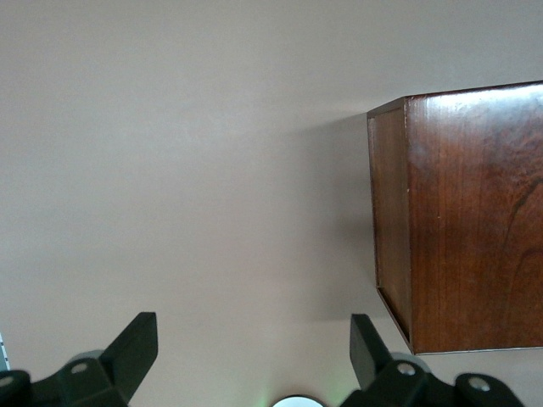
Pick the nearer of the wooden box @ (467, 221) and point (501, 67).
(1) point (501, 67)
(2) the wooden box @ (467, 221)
2
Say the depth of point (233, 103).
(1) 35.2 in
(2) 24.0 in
2
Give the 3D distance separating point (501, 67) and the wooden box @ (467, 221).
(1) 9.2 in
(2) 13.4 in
2
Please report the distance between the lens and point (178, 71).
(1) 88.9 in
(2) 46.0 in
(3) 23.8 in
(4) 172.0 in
3
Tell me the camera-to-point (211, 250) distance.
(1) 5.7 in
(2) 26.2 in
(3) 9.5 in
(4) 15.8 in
2
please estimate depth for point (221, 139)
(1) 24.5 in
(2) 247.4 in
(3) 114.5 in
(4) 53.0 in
1
